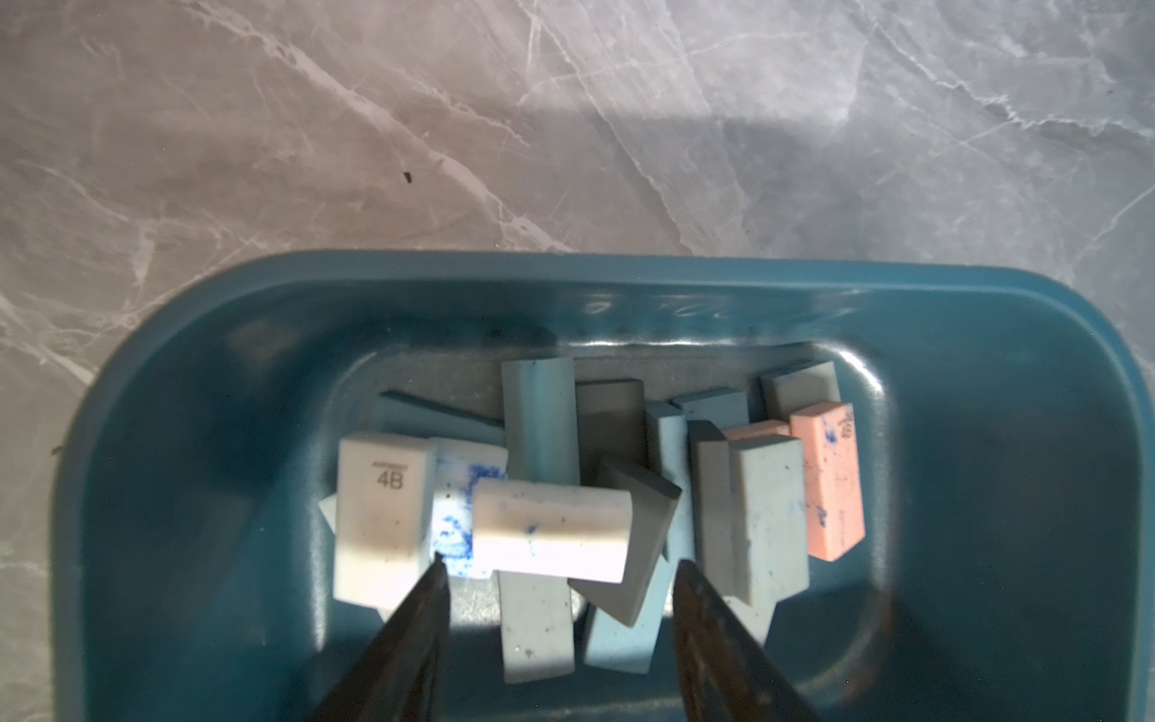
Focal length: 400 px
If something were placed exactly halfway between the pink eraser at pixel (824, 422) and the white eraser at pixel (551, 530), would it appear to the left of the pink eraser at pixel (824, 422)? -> Yes
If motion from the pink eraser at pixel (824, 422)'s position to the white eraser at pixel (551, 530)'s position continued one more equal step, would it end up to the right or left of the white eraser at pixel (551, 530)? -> Left
